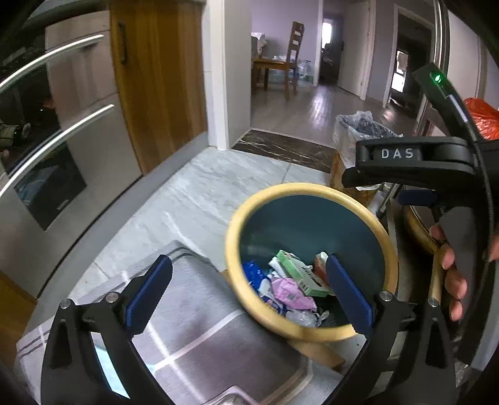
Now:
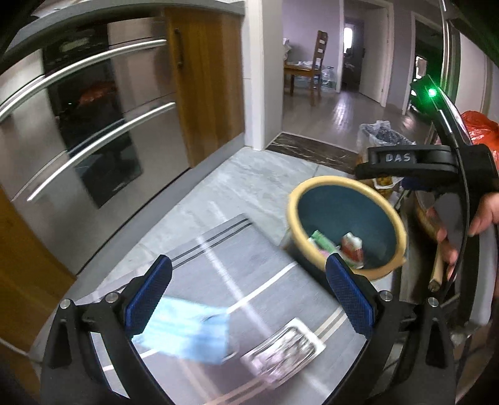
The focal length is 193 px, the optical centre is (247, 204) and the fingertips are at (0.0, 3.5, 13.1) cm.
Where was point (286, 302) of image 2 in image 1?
[224, 364]
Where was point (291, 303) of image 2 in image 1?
[231, 366]
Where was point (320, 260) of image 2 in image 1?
[262, 315]
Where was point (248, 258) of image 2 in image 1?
[177, 303]
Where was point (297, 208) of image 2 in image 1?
[241, 233]
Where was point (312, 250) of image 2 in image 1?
[251, 302]
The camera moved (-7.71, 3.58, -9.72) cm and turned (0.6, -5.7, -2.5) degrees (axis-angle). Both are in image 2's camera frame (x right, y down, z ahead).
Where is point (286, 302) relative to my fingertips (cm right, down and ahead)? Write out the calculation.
Match in image 1: (224, 364)
Lens distortion: too large to triangulate
Depth ~ 25.9 cm
Right of the camera ~ 5.9 cm
Down from the camera ~ 14.8 cm
Offset = (right, down, depth) - fingertips = (5.9, 14.8, 25.9) - (0.0, 3.5, 13.1) = (5.9, 11.3, 12.8) cm
Between the fingers? no
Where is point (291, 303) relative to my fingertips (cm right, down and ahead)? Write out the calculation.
Match in image 1: (231, 366)
Lens distortion: too large to triangulate
Depth ~ 25.8 cm
Right of the camera ~ 6.8 cm
Down from the camera ~ 15.0 cm
Offset = (right, down, depth) - fingertips = (6.8, 15.0, 25.8) - (0.0, 3.5, 13.1) = (6.8, 11.5, 12.7) cm
Between the fingers? no
